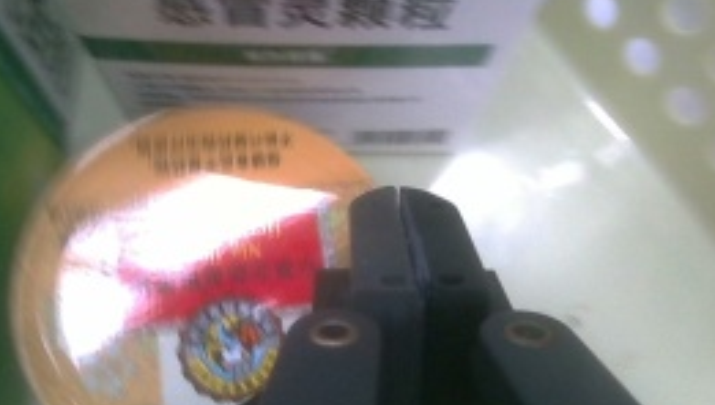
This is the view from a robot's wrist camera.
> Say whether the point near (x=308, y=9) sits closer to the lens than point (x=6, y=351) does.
Yes
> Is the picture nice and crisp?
No, it is rather blurry, and bright glare washes out some areas.
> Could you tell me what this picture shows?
A black two-fingered gripper is in front of a round, shiny orange item and a white package with Chinese characters, all on a pale, glossy surface.
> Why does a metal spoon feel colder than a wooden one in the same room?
Metal conducts heat away from your hand faster than wood does, so it feels colder at the same temperature.
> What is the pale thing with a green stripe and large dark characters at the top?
It looks like a white package or box printed with Chinese text.
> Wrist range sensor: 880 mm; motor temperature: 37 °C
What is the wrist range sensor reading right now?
880 mm
